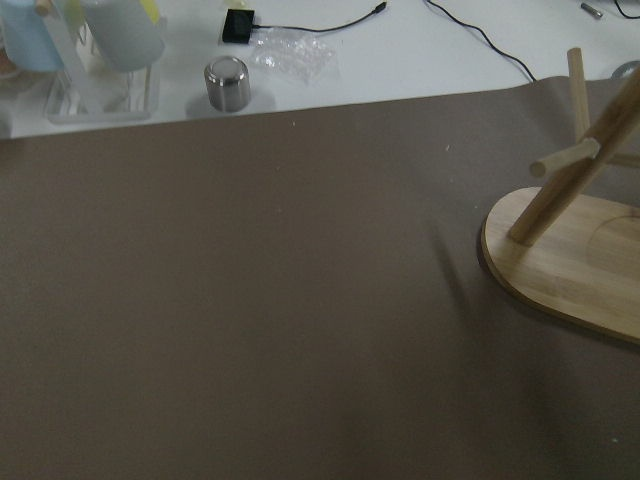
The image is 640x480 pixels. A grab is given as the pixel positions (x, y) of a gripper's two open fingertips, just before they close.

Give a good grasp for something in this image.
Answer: [[199, 90], [257, 84]]

